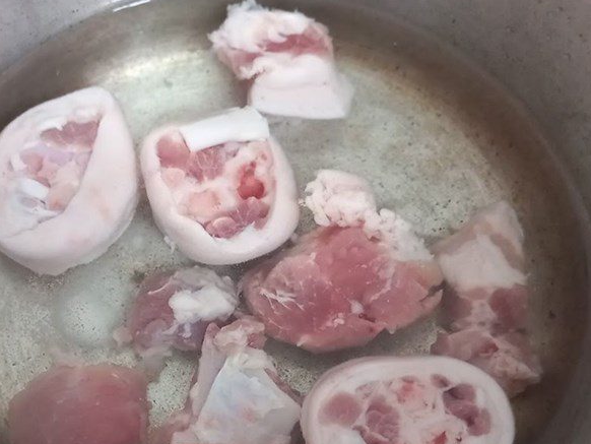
Q1. How far away from the viewer does the round bone in pork @ 407,436 sit?
A: 423 mm B: 929 mm
A1. A

